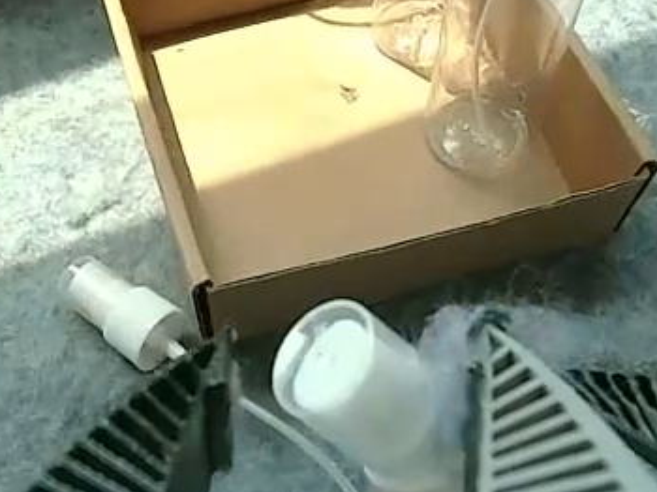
Would you say the point at <380, 250> or the point at <278, 147> is farther from the camera?
Answer:
The point at <278, 147> is the more distant one.
From the viewpoint of this shot, is the point at <169, 100> under 20cm away? Write 1 for yes and 0 for no.
Answer:
0
distance camera the point at <301, 40>
Answer:
Maybe 34.7cm.
Give me the depth of the point at <27, 119>.
Answer:
I'd estimate 32.9cm.
What distance is the point at <496, 100> from the camera at?
Answer:
Its depth is about 31.5cm.
Depth reading at the point at <641, 430>?
Answer:
Estimated at 14.8cm.
